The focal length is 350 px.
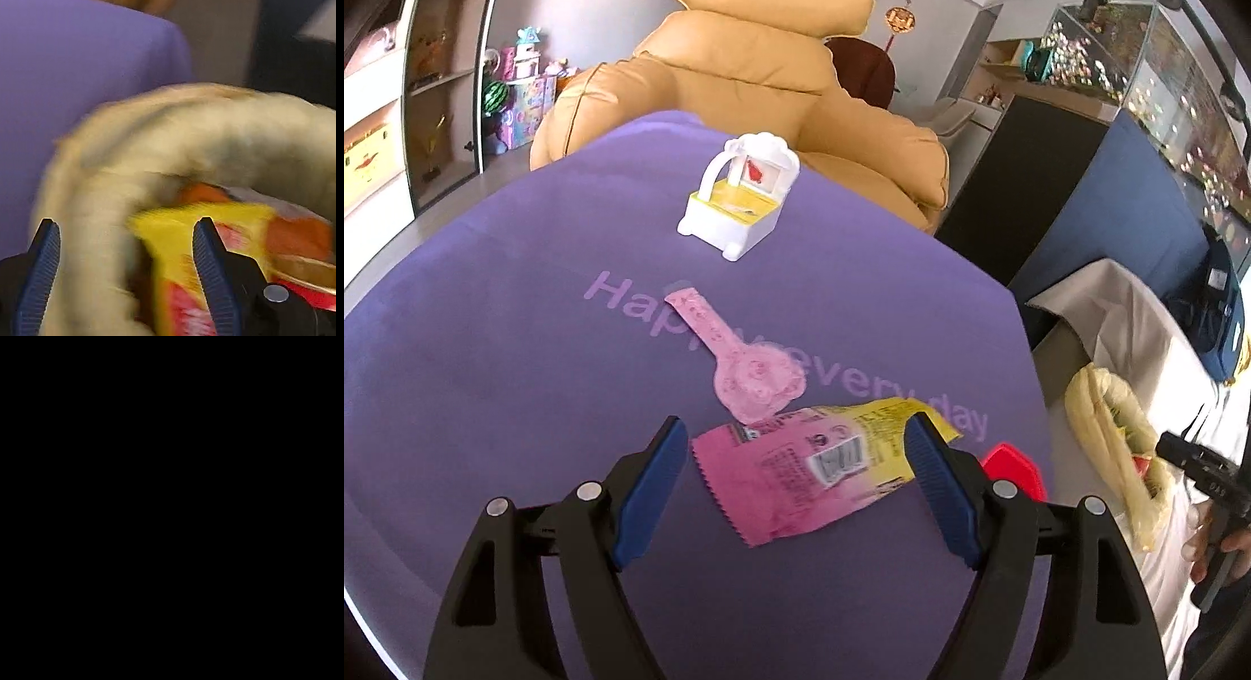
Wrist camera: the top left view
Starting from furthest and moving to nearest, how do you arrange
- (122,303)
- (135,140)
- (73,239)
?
(135,140)
(73,239)
(122,303)

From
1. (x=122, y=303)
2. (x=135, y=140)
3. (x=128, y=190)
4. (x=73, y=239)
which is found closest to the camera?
(x=122, y=303)

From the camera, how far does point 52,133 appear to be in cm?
26.1

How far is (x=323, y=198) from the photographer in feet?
0.814

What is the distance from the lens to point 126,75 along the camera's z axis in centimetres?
31.3

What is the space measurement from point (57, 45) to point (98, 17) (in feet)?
0.215

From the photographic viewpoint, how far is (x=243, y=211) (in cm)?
20.1

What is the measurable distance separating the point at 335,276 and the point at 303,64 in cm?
41.3

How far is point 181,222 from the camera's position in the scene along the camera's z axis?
0.635 feet

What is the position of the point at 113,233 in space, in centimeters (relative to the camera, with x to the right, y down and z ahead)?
(-2.9, 3.6, 18.5)

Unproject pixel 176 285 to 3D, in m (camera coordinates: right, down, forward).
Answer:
(0.006, 0.063, 0.180)

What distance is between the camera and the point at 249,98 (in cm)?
24.4

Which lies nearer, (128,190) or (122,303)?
(122,303)

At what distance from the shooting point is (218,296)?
9.3 centimetres

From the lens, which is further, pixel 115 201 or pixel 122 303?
pixel 115 201

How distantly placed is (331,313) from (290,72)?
52.1cm

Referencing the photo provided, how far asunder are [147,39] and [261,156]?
0.177 m

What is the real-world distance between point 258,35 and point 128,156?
401mm

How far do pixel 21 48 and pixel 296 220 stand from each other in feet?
0.988

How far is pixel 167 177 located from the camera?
0.222 metres

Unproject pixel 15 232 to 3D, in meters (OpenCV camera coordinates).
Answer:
(-0.100, 0.045, 0.214)

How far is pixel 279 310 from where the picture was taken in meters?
0.075
